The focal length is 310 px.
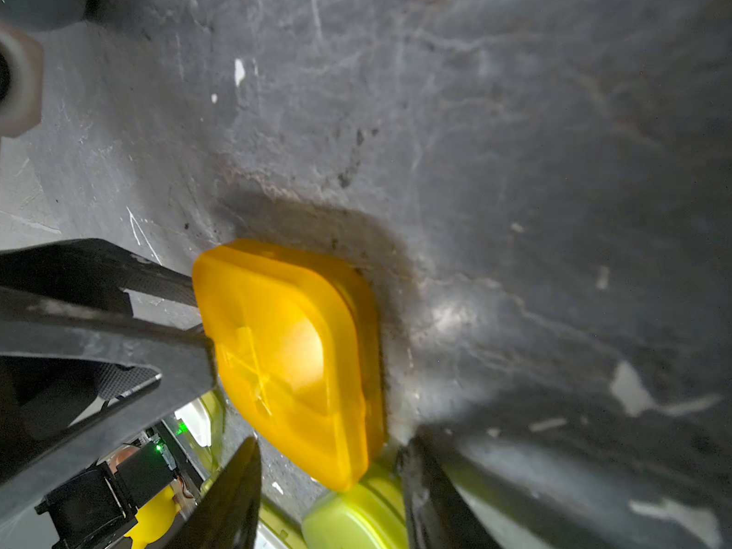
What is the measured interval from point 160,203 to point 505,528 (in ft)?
0.640

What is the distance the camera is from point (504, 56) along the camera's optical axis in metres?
0.054

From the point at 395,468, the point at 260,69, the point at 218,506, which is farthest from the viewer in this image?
the point at 395,468

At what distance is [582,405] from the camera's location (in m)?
0.067

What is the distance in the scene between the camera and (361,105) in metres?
0.071

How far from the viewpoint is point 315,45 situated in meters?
0.072

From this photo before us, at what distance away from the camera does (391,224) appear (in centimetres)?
7.8

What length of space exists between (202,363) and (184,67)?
3.80 inches

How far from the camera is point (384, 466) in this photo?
0.114 meters

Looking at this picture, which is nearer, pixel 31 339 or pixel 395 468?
pixel 31 339

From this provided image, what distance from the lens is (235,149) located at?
103mm

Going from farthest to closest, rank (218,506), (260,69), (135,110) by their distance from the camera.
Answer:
(135,110)
(260,69)
(218,506)

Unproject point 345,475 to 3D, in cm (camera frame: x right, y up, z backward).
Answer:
(-0.7, -5.6, -9.2)

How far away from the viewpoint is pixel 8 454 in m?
0.078

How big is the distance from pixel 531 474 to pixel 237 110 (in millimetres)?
126

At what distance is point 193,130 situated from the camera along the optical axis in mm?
115

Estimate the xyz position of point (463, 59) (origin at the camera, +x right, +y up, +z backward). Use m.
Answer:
(0.017, 0.036, -0.057)

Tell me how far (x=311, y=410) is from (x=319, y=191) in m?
0.058

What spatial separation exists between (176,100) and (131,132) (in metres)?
0.061

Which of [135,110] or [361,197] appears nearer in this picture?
[361,197]

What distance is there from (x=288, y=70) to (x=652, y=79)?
7.2 centimetres

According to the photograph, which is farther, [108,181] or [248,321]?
[108,181]

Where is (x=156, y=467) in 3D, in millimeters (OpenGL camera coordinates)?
(-291, -249, -400)
